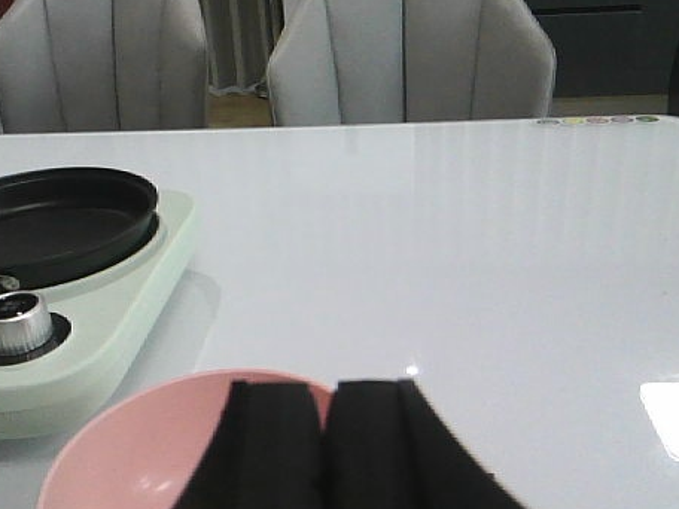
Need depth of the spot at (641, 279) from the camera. 21 inches
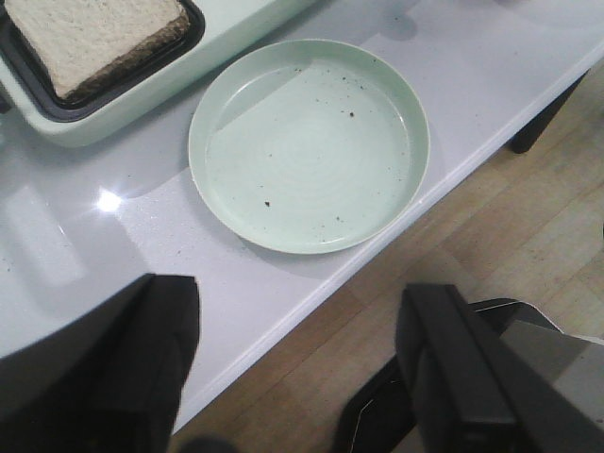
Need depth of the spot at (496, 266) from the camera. 44 inches
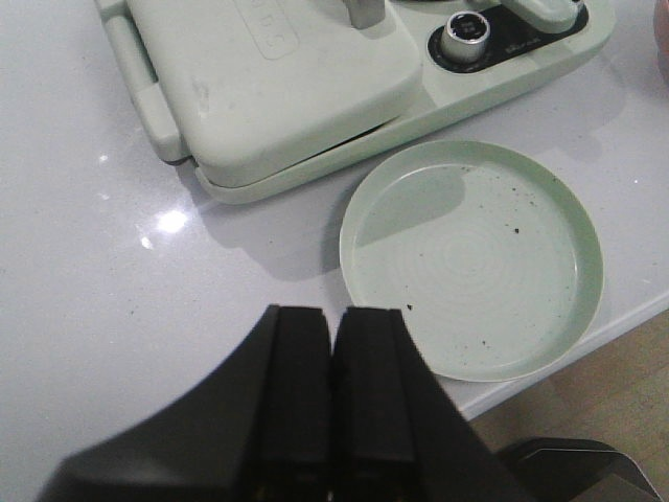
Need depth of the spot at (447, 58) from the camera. 15 inches
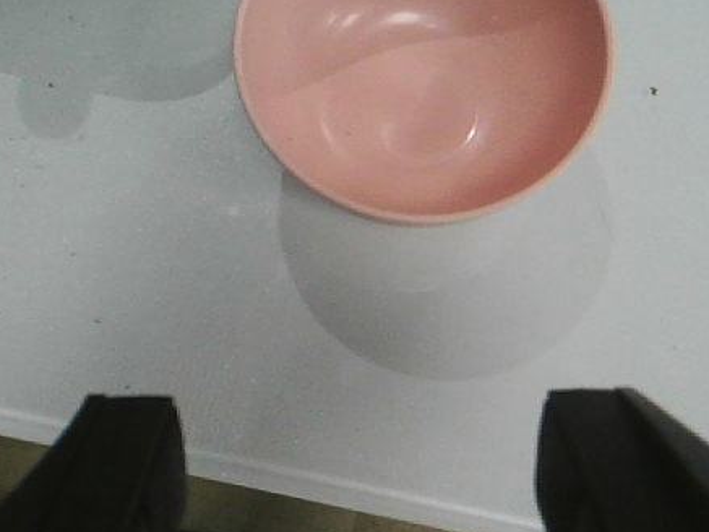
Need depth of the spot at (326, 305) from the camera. 13 inches
